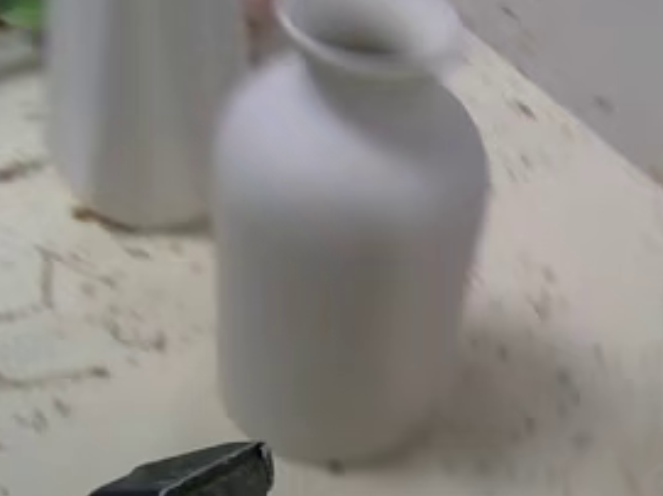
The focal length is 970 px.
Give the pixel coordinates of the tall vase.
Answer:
(143, 3)

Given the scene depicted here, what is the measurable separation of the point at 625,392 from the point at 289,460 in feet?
0.425

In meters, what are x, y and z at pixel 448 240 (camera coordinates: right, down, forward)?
(0.032, -0.002, 0.260)

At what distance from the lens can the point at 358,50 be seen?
0.263 metres

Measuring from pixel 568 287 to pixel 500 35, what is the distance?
193 mm

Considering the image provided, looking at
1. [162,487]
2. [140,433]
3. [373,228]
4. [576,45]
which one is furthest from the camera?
[576,45]

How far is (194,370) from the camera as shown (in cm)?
34.0

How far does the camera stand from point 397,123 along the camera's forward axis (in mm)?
243

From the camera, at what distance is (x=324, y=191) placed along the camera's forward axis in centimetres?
24.8

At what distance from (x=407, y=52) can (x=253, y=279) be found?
74 mm

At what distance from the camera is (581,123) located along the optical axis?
0.481m

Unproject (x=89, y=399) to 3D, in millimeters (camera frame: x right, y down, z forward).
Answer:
(-77, 50, 326)

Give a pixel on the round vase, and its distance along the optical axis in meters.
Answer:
(346,230), 0.249 meters

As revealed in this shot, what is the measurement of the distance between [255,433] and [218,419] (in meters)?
0.016

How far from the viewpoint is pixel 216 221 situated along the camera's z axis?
28.2cm

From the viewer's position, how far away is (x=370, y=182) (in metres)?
0.245

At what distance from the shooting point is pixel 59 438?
0.314 meters

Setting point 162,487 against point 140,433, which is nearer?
point 162,487

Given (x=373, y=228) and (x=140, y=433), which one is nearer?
(x=373, y=228)
